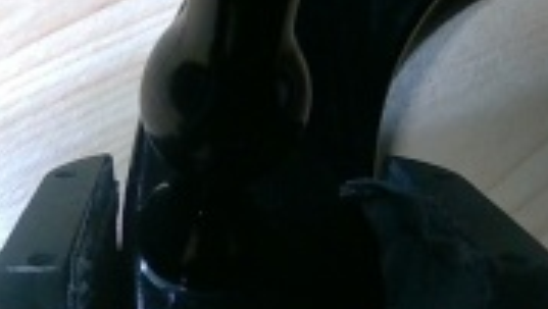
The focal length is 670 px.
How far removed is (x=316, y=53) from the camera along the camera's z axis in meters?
0.12

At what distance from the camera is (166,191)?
0.297 ft

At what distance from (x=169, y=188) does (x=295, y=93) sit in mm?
22

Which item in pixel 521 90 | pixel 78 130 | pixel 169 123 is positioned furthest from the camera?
pixel 521 90

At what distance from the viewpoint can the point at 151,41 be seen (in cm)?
13.4

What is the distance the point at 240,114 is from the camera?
80 millimetres

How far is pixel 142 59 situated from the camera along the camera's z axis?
0.429 feet

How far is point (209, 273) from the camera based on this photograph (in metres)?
0.09

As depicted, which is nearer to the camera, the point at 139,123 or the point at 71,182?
the point at 71,182

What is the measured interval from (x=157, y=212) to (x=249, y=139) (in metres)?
0.02

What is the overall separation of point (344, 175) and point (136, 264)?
1.40 inches

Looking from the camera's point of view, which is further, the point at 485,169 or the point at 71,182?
the point at 485,169

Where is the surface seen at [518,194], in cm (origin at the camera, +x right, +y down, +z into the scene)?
(4.5, 0.8, 13.0)

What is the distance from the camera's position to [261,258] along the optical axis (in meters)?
0.10

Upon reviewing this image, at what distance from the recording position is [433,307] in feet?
0.28

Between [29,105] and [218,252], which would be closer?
[218,252]

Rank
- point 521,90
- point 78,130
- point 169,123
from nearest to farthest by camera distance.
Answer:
point 169,123
point 78,130
point 521,90

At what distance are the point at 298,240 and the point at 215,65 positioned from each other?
33 mm

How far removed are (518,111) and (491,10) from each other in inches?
0.94

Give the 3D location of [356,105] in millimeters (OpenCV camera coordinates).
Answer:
(14, -8, 116)

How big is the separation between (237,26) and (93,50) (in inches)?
2.59

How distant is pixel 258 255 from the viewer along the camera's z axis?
9.5 centimetres

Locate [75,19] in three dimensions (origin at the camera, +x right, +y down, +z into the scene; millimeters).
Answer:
(-40, -27, 133)
